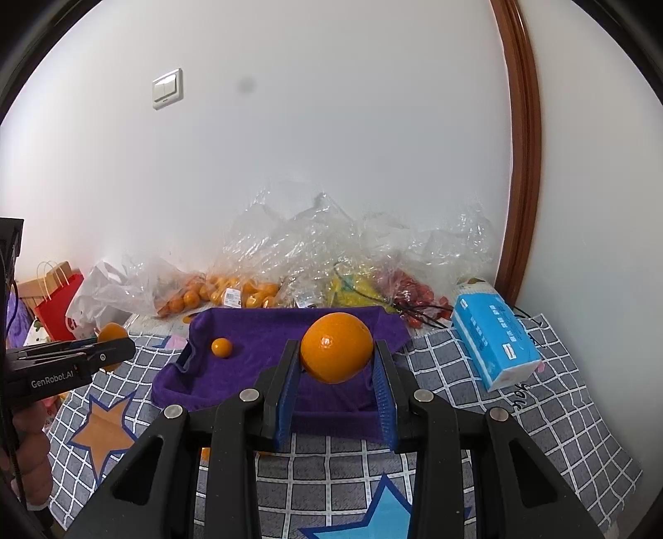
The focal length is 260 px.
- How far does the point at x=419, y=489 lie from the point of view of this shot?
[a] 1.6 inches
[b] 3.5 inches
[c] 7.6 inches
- a
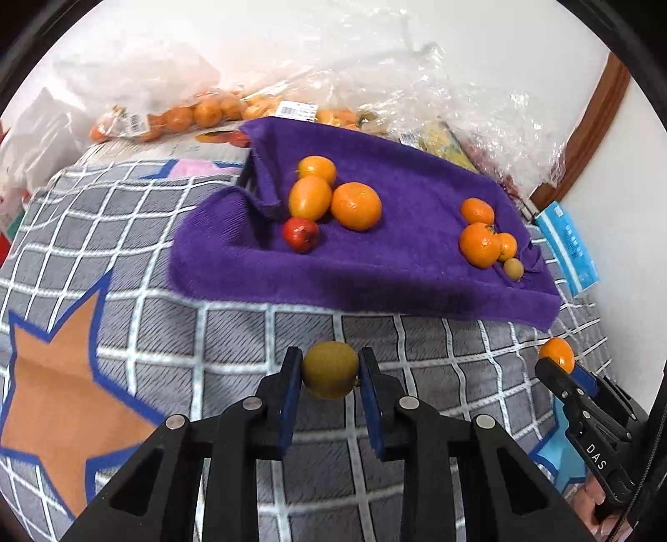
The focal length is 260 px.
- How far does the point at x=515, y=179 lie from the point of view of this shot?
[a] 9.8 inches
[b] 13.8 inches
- b
